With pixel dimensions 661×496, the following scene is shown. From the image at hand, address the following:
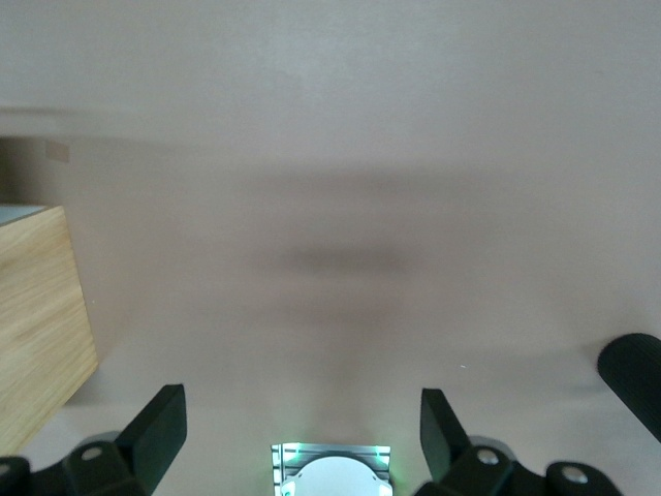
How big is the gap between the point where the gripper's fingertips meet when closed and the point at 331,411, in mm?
505

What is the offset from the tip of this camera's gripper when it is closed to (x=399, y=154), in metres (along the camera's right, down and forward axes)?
(0.091, -0.175, 0.321)

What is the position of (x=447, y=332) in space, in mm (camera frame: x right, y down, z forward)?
(164, 118, 570)

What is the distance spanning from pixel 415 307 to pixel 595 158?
0.289 meters

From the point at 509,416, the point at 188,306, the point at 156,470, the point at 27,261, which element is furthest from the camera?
the point at 509,416

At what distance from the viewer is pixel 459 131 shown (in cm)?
47.3

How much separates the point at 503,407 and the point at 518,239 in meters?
0.277

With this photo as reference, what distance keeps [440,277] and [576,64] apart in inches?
11.53

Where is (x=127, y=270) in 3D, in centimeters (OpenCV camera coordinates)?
(-28.6, 2.9, 55.3)

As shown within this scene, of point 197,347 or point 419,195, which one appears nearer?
point 419,195

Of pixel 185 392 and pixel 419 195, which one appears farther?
pixel 185 392

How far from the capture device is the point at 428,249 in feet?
1.727

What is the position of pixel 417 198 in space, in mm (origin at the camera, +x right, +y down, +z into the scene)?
(106, -64, 503)

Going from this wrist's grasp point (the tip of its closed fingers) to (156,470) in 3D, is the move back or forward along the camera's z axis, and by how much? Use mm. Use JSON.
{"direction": "back", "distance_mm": 39}

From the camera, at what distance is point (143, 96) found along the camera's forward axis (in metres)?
0.470

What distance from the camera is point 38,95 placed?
1.554 ft

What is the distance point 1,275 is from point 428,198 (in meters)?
0.494

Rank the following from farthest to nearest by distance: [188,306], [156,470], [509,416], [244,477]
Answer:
[244,477]
[509,416]
[188,306]
[156,470]

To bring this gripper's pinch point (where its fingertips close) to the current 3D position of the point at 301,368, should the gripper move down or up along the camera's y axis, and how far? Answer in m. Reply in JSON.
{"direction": "down", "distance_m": 0.119}

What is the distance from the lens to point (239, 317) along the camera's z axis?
1.880 ft

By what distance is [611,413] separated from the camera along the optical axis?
613 millimetres

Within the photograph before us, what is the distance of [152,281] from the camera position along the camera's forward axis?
0.557m

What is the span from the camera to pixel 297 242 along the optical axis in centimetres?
52.9

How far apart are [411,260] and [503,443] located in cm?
36.0

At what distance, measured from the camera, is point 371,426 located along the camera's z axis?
63.7 centimetres

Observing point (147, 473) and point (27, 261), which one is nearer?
point (147, 473)

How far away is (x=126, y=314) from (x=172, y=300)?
0.077m
